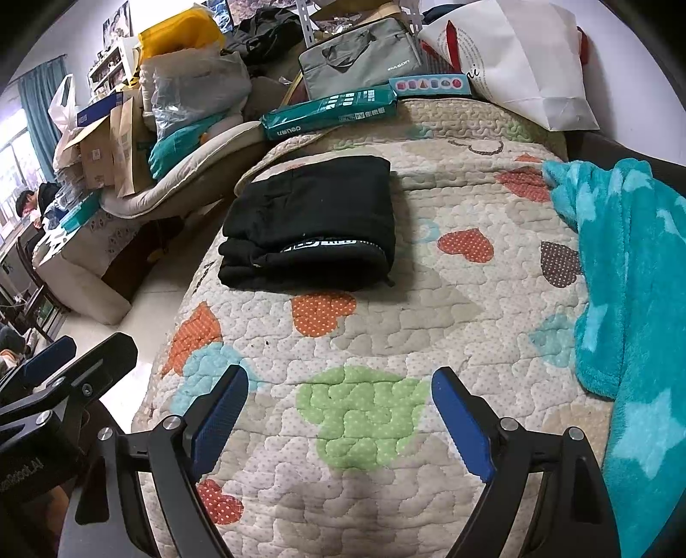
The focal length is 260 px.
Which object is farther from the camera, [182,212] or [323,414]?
[182,212]

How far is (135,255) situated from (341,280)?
3.976 feet

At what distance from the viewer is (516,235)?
0.26m

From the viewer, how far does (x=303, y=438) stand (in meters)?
0.17

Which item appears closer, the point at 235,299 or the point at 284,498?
the point at 284,498

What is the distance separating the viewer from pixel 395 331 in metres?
0.21

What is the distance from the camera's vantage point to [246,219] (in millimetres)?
275

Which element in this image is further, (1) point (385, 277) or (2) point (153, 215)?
(2) point (153, 215)

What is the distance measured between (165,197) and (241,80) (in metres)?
0.48

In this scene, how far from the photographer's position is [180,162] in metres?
0.54

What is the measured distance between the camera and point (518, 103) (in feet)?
1.16

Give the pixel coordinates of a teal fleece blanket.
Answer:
(626, 292)

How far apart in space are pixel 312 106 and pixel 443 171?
40.0 centimetres

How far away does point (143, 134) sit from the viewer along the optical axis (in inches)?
23.19

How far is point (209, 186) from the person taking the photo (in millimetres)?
573

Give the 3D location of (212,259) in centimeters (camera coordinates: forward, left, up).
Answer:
(35.0, 18.5, 5.2)

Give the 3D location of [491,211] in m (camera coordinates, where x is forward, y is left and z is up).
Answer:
(0.291, -0.200, 0.110)

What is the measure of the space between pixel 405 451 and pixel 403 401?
0.04 metres
